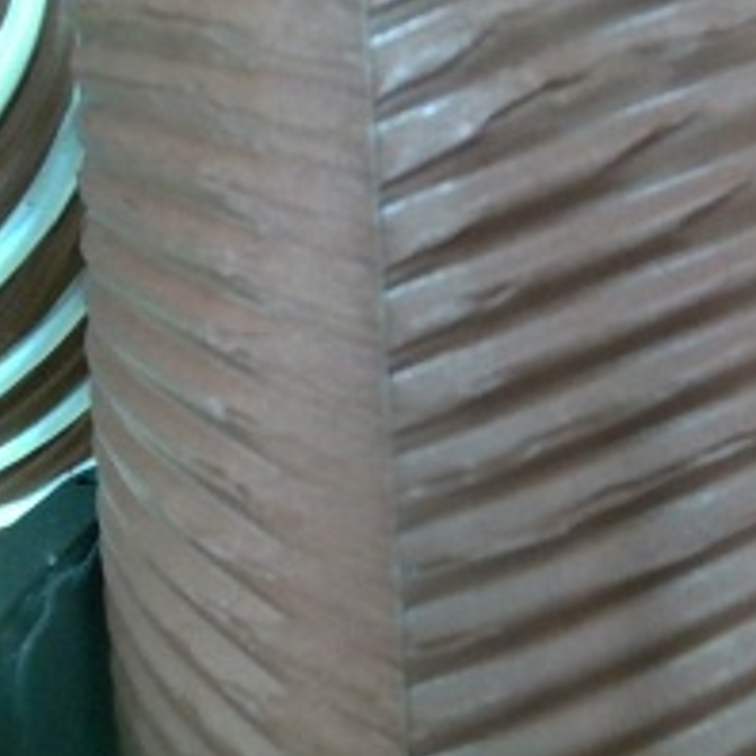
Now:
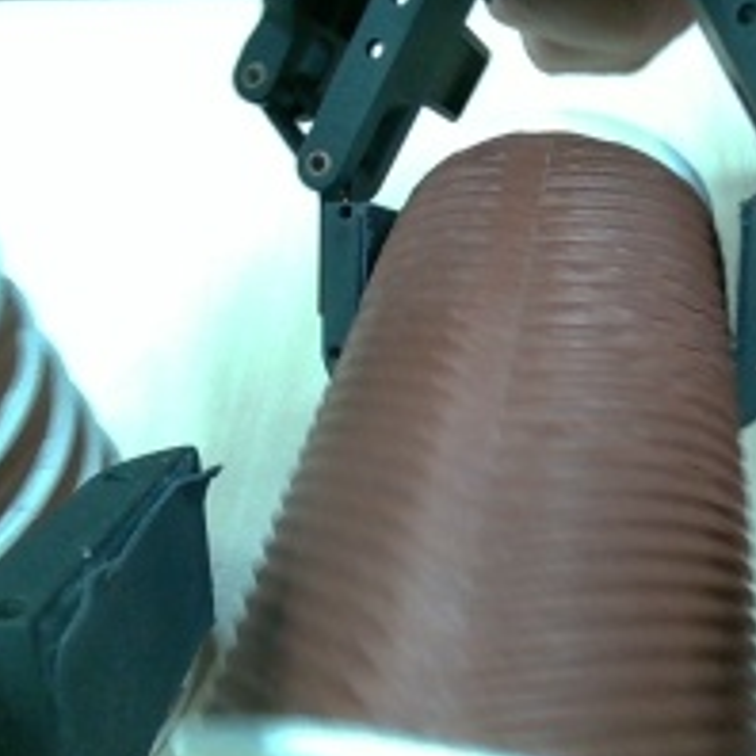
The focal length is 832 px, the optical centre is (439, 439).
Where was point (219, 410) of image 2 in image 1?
hidden
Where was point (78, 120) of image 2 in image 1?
out of view
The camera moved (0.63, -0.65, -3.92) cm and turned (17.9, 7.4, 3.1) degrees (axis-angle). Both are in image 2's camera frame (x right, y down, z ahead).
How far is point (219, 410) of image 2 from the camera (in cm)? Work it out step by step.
In image 1: hidden, so can't triangulate
Estimated depth: about 26.7 cm
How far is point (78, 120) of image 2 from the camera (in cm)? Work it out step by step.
In image 1: out of view, so can't triangulate
Estimated depth: about 38.9 cm
